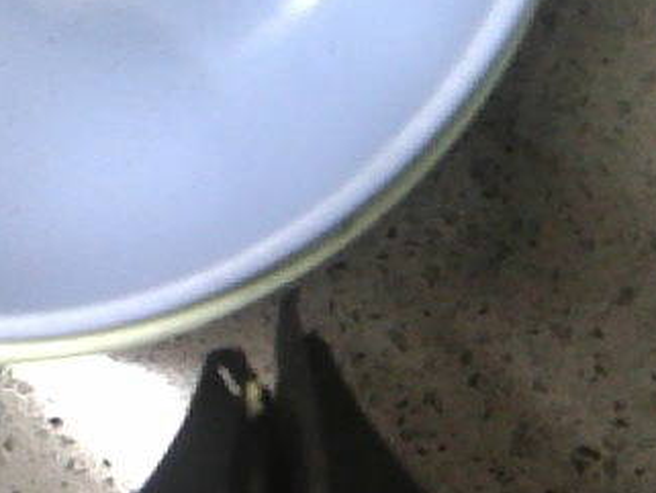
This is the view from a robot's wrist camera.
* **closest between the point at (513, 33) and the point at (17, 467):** The point at (513, 33)
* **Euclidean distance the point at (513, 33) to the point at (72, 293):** 0.053 metres
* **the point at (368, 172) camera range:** 0.098 metres
